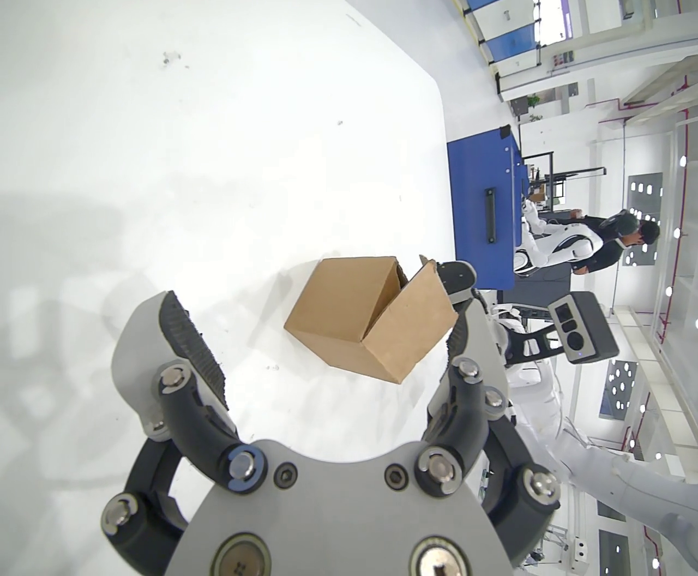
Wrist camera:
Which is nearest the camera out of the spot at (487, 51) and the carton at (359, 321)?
The carton at (359, 321) is nearer the lens.

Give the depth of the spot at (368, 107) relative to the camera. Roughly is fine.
The depth is 0.32 m.

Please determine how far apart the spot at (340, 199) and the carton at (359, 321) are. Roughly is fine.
Just about 0.16 m.

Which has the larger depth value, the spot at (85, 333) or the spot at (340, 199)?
the spot at (340, 199)

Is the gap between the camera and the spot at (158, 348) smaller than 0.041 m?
no

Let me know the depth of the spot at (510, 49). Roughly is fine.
About 3.90 m from the camera.

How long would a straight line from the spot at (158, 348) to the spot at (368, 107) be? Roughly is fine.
It's about 0.36 m.

